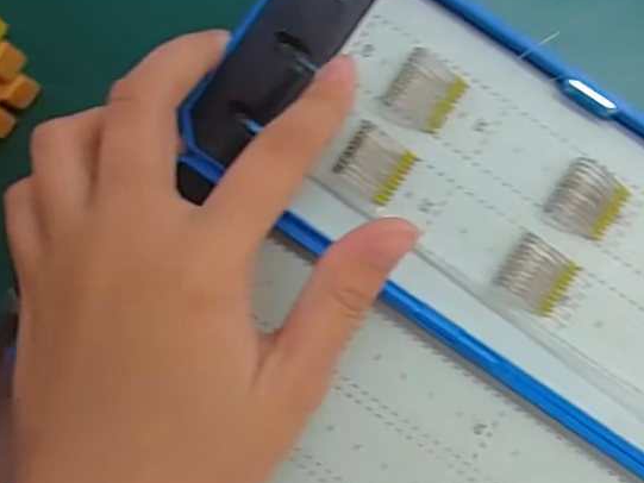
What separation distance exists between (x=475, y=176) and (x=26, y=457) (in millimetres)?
148

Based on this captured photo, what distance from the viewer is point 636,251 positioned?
7.98 inches

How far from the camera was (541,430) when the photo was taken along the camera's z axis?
20.1cm

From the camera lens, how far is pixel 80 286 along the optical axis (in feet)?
0.574

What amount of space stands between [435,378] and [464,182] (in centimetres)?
6.2

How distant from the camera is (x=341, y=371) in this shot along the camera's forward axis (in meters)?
0.207

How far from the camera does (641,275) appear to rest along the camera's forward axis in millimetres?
202

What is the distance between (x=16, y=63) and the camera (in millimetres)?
214

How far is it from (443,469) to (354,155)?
0.099m

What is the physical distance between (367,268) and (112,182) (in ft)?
0.227

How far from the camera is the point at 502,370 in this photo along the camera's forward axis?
19.7cm

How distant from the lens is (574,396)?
0.664ft

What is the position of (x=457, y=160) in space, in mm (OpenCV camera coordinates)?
(43, -26, 210)

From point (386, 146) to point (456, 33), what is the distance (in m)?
0.044

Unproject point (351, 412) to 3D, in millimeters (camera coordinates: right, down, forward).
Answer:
(10, 52, 206)

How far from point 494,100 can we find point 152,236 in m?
0.112

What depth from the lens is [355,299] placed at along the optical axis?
0.580ft

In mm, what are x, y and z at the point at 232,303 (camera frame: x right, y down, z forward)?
(-22, 16, 175)
